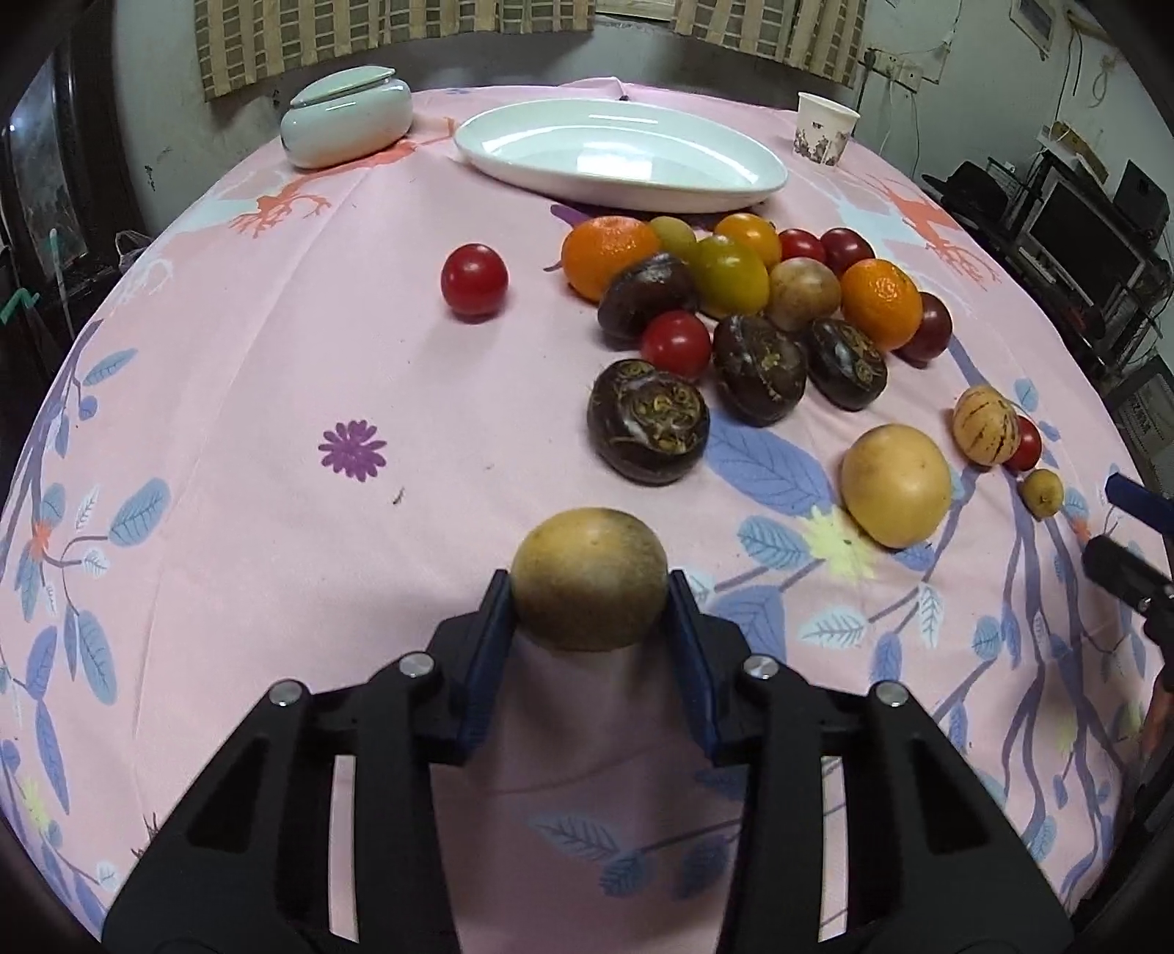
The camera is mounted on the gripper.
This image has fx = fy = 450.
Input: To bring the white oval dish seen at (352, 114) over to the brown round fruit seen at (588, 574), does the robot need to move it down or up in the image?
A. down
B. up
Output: A.
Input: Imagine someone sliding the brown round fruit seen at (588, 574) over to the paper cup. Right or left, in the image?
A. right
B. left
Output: A.
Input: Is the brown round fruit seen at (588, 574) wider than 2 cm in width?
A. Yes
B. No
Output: A.
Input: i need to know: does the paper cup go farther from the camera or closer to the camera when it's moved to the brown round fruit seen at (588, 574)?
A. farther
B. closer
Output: B.
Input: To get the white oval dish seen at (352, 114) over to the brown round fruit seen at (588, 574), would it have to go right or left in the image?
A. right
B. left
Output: A.
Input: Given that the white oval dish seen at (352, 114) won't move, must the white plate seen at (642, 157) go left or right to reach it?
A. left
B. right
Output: A.
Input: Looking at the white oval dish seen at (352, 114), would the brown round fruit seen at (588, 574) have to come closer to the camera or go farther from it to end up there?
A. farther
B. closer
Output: A.
